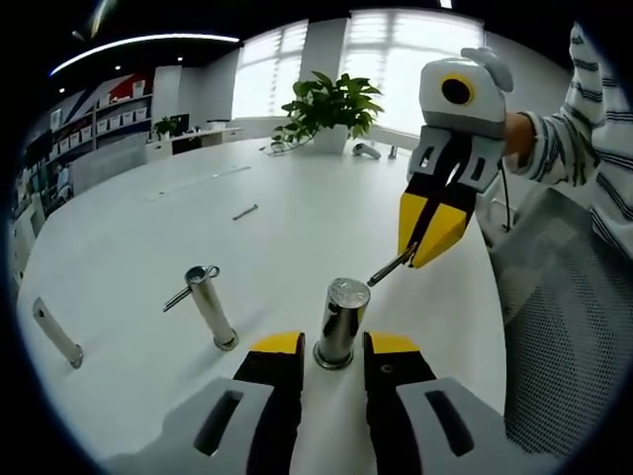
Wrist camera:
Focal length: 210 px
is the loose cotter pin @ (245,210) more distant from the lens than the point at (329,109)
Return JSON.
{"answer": false}
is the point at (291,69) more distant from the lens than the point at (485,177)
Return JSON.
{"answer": true}
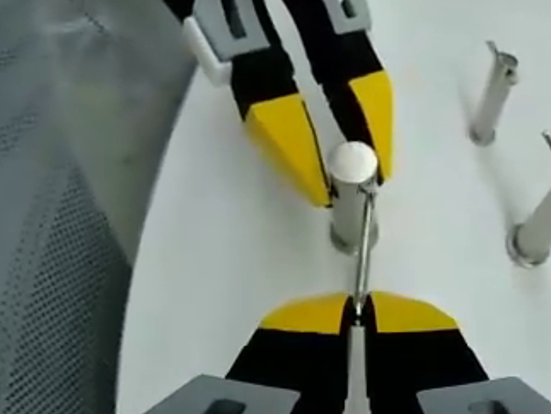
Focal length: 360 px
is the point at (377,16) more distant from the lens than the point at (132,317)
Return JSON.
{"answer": true}
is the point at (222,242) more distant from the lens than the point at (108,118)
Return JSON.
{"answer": false}
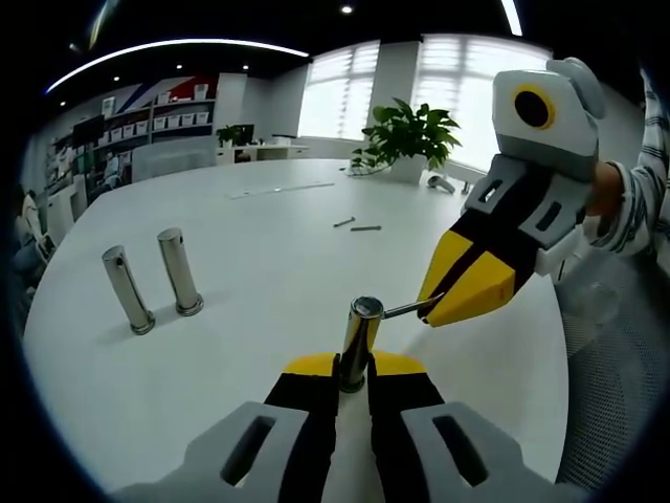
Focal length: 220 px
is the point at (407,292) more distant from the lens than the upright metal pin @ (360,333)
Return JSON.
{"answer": true}
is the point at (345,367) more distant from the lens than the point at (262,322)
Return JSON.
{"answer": false}
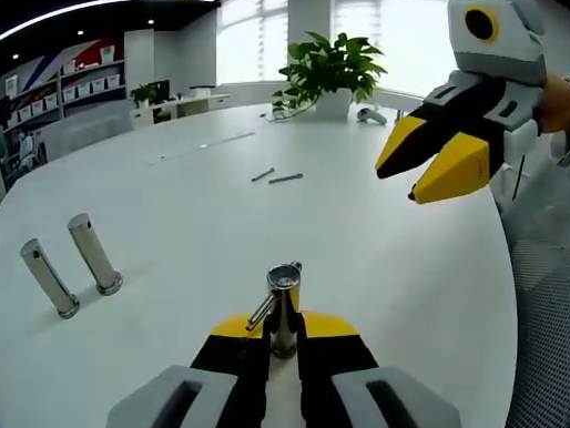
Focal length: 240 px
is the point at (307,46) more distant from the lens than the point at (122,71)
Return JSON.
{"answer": false}
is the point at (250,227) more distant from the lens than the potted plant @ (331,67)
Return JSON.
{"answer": false}
